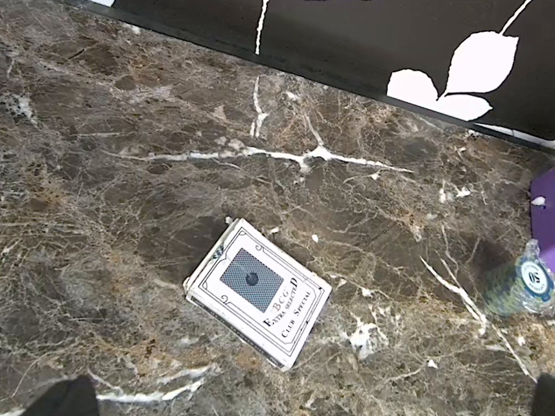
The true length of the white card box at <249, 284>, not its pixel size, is 91 mm.
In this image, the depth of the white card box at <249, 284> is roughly 322 mm.
